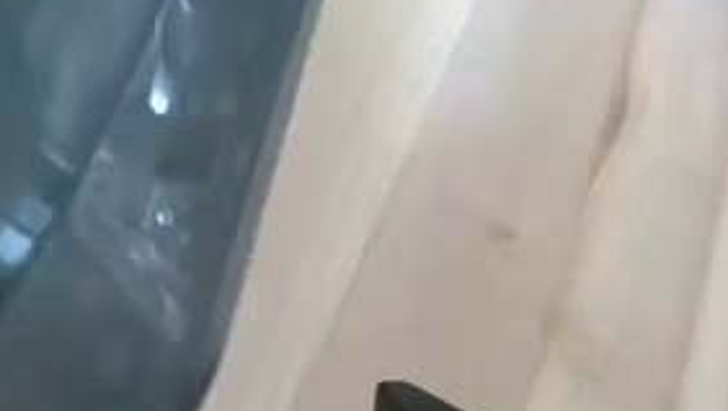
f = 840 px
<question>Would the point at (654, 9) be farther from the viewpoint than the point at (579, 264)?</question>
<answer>yes</answer>
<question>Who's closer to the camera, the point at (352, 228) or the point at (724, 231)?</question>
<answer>the point at (352, 228)</answer>
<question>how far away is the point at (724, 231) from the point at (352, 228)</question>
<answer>about 107 mm</answer>
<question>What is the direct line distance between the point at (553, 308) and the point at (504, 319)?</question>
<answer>about 14 mm</answer>
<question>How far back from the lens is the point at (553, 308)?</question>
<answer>about 217 mm</answer>
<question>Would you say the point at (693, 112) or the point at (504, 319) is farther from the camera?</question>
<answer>the point at (693, 112)</answer>
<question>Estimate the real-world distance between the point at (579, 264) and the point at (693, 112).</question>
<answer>about 76 mm</answer>
